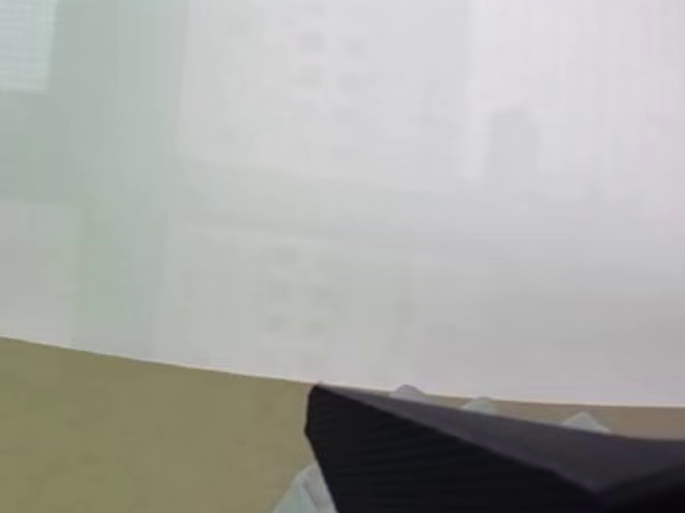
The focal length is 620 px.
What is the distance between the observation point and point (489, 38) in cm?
58.8

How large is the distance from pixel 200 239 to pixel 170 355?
116 millimetres

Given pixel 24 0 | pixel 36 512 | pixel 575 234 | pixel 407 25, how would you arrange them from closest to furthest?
pixel 36 512 → pixel 24 0 → pixel 407 25 → pixel 575 234

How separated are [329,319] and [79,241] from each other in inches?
9.83

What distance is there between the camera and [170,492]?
0.35m

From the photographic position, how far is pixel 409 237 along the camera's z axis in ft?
1.98

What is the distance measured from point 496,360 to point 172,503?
0.41 meters

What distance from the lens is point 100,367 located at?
508 millimetres

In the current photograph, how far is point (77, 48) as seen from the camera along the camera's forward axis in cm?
50.0

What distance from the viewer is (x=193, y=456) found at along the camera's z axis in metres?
0.40

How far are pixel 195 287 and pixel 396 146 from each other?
234 millimetres

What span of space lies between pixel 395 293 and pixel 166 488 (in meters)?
0.32

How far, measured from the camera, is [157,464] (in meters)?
0.38

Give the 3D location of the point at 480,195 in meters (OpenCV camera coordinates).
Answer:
(0.142, -0.059, 0.613)

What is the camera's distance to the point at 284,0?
53.6 centimetres

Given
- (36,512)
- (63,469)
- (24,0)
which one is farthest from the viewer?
(24,0)

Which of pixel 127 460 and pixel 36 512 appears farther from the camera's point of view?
pixel 127 460

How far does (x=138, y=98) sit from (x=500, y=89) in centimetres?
35.7

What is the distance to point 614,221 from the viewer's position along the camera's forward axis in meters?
0.66

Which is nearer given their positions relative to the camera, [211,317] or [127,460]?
[127,460]

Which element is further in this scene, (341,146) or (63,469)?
(341,146)

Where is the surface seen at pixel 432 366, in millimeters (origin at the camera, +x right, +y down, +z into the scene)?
(97, 110, 628)

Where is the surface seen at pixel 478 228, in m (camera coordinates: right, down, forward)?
(0.141, -0.027, 0.618)
